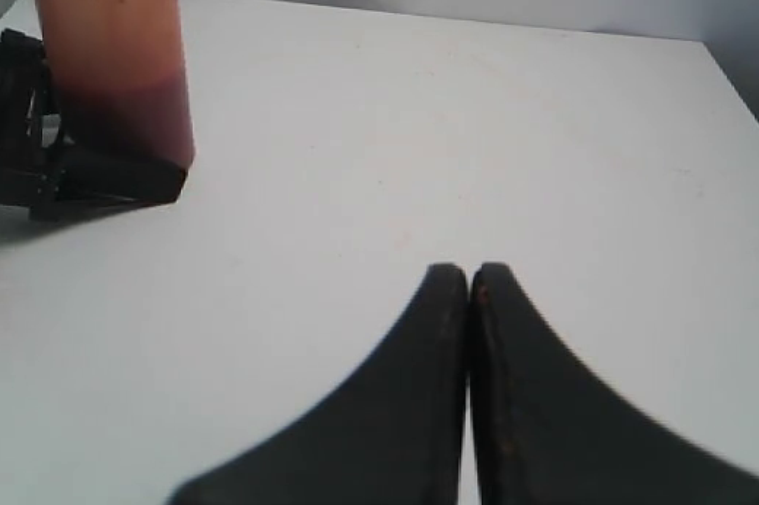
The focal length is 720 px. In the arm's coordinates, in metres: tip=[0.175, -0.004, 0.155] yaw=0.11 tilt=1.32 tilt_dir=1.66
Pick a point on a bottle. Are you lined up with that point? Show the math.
Bottle: at (110, 22)
Spot straight below the gripper: below the image
Offset right in the image ≈ -0.174 m
Offset up in the image ≈ 0.273 m
Image right, in the arm's axes = (cos(yaw), sin(yaw)) = (cos(0.11), sin(0.11)) = (0.994, 0.110)
Image up, in the arm's axes = (-sin(yaw), cos(yaw)) = (-0.110, 0.994)
Move = offset right · image right + offset up · image up = -0.174 · (0.994, 0.110) + 0.273 · (-0.110, 0.994) = (-0.203, 0.252) m
Target = tip + move = (0.175, -0.004) + (-0.203, 0.252) = (-0.028, 0.248) m
Length of the move = √((-0.203)² + 0.252²) = 0.324 m
Lined up (within 0.02 m)? 0.324 ≥ 0.02, so no
